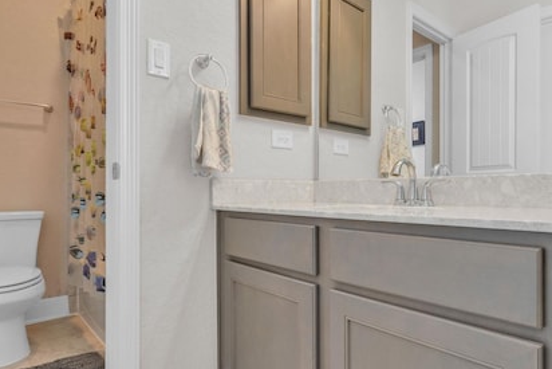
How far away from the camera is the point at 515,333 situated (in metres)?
0.72

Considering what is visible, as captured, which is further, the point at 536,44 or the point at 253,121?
the point at 253,121

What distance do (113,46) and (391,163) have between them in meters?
1.14

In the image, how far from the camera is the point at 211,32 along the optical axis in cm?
161

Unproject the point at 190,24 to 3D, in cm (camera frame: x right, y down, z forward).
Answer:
(-32, -61, 156)

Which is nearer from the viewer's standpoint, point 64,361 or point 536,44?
point 536,44

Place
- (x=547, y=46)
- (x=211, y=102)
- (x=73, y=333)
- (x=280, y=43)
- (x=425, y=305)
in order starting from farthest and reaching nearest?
(x=73, y=333) > (x=280, y=43) > (x=211, y=102) > (x=547, y=46) > (x=425, y=305)

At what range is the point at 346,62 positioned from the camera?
73.9 inches

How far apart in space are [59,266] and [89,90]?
123 centimetres

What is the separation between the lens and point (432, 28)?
1507mm

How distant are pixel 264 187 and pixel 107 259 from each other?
688 mm

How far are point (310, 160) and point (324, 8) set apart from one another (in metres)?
0.74

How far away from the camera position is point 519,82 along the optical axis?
123 centimetres

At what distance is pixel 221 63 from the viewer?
1646 mm

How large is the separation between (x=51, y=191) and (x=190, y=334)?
178 centimetres

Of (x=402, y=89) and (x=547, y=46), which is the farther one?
(x=402, y=89)

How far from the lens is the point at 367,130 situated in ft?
5.76

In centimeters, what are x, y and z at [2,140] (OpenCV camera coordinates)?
(-173, -27, 258)

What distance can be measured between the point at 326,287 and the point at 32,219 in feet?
7.09

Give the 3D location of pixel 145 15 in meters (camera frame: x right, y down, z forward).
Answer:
(-0.46, -0.59, 1.44)

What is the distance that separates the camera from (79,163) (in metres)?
2.54

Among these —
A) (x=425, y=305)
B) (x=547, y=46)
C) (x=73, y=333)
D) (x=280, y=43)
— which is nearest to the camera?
(x=425, y=305)

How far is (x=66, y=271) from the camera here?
274cm
